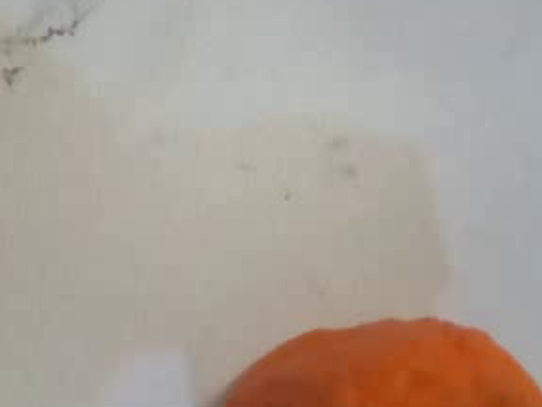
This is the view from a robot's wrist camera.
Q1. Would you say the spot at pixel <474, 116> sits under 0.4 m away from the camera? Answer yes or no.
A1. Yes

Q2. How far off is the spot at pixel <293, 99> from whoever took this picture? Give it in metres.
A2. 0.249 m

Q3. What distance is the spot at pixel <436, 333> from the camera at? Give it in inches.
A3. 8.0 in

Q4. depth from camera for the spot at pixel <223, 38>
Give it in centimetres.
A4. 24.5 cm

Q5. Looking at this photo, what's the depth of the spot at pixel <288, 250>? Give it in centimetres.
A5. 24.3 cm

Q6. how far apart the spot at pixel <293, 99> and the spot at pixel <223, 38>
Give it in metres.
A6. 0.020 m

